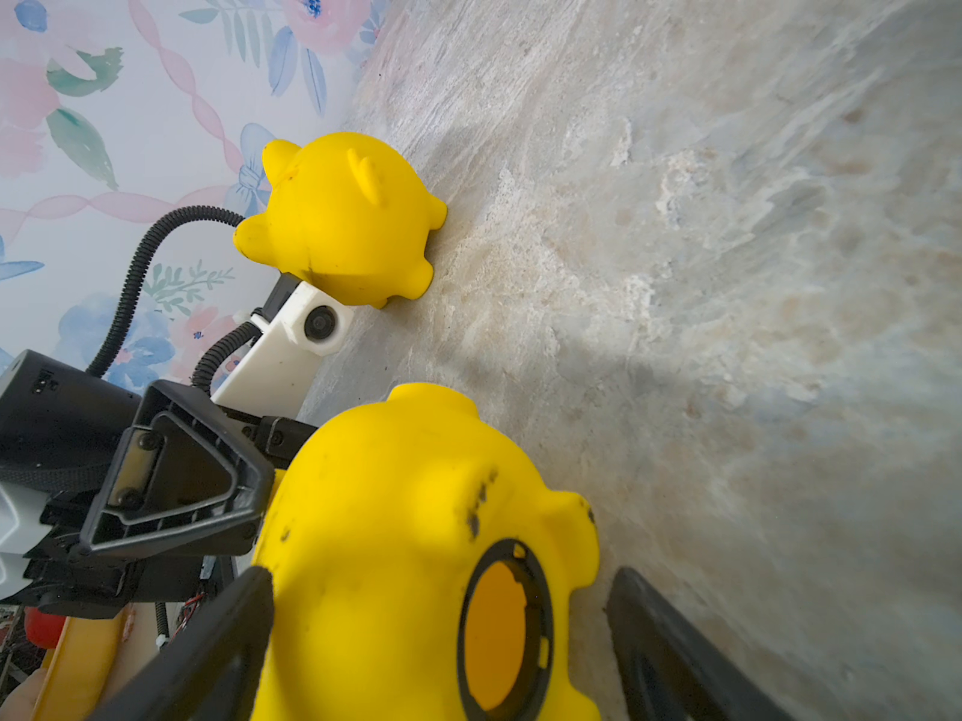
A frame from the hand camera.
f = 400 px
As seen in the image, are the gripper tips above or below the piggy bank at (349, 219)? below
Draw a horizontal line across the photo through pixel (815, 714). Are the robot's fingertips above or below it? above
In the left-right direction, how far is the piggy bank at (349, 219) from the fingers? 5.8cm left
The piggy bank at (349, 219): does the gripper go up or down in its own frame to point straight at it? up
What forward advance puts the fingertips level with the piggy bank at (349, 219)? 17.8cm
